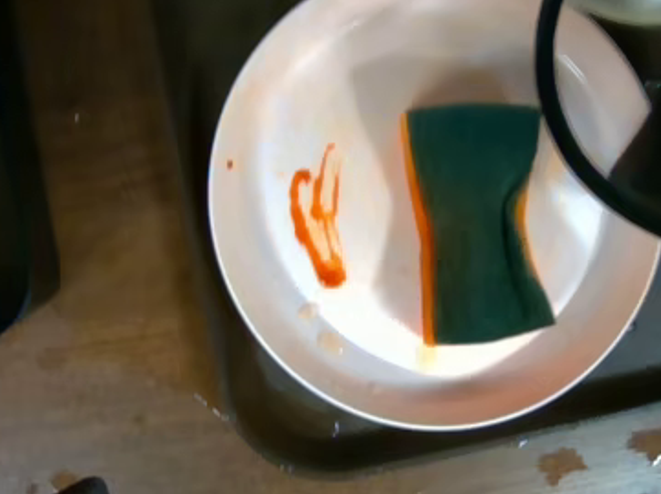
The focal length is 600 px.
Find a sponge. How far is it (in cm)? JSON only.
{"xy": [478, 224], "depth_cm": 22.6}
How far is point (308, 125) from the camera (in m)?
0.246
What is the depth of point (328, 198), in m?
0.251
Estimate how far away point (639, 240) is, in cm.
26.0
